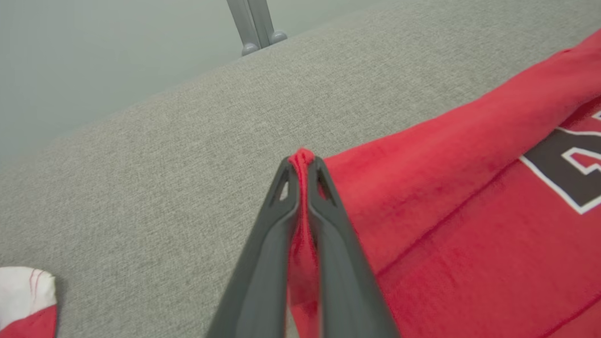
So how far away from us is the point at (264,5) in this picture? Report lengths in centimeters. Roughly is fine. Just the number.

54

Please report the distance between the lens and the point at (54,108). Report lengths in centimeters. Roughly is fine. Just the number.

49

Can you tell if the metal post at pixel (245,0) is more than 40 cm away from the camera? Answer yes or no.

Yes

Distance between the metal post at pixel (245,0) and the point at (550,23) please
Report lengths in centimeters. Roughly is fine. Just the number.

49

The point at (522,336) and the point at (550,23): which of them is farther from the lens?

point at (550,23)

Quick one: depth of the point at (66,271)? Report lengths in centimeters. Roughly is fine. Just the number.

16

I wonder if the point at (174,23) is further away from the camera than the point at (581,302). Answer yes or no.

Yes

